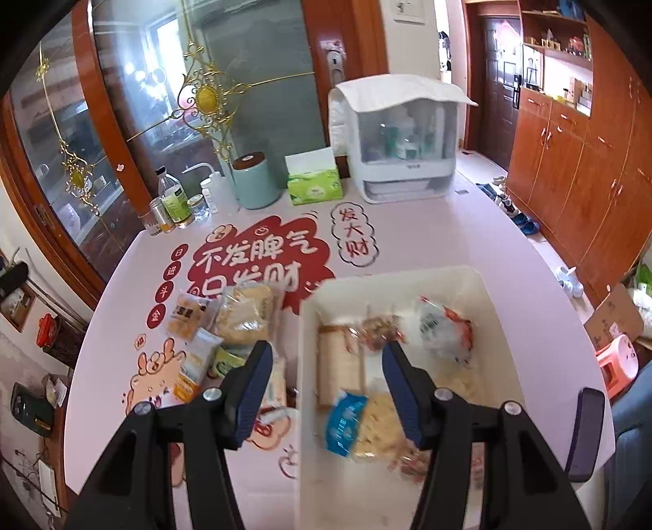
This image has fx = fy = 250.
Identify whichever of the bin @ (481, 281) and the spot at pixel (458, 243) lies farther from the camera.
Between the bin @ (481, 281) and the spot at pixel (458, 243), the one lying at greater depth is the spot at pixel (458, 243).
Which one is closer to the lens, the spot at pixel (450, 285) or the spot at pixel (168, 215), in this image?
Comparing the spot at pixel (450, 285) with the spot at pixel (168, 215), the nearer to the camera is the spot at pixel (450, 285).
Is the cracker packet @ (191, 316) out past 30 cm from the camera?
Yes.
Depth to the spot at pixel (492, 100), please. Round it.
The distance between the lens and the spot at pixel (492, 100) is 181 cm.
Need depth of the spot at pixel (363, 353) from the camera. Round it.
The depth at the spot at pixel (363, 353) is 34 cm.
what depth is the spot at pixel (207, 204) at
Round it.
The distance between the lens and the spot at pixel (207, 204) is 64 cm.
